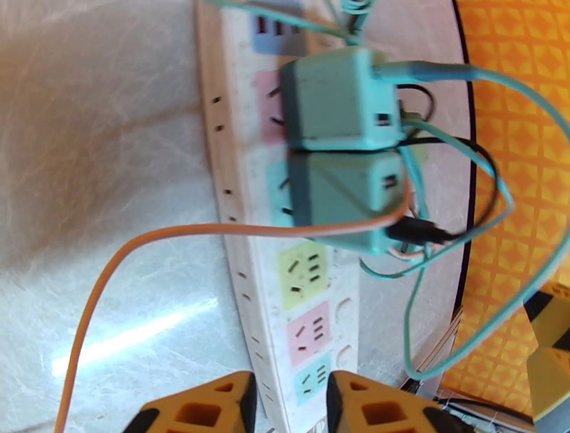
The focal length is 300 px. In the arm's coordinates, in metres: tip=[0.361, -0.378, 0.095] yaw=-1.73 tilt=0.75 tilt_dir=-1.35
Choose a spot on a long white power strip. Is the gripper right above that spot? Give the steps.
Long white power strip: at (313, 298)
Where the gripper would land: (190, 295)
Gap right in the picture ≈ 0.060 m
Gap up in the picture ≈ -0.008 m
Picture right, in the arm's axes = (cos(yaw), sin(yaw)) = (cos(-1.73), sin(-1.73)) = (-0.159, -0.987)
Picture up, in the arm's axes = (-sin(yaw), cos(yaw)) = (0.987, -0.159)
Move = gap right · picture right + gap up · picture up = 0.060 · (-0.159, -0.987) + (-0.008) · (0.987, -0.159) = (-0.017, -0.058) m
Goal = tip + move = (0.361, -0.378) + (-0.017, -0.058) = (0.344, -0.436) m
Length of the move = √((-0.017)² + (-0.058)²) = 0.060 m
Lined up (within 0.02 m)? 0.060 ≥ 0.02, so no
